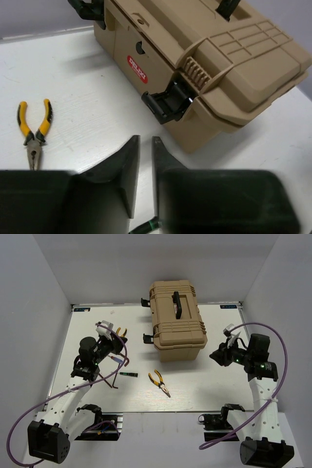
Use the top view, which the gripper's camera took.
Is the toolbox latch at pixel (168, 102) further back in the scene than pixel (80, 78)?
no
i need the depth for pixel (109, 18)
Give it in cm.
Approximately 37.7cm.
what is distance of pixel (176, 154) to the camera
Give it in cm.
40.7cm, roughly.
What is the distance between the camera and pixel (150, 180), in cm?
Depth: 36.6cm.
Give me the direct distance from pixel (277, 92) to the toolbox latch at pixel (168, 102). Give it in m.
About 0.165m apart.
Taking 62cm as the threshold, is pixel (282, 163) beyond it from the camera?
no
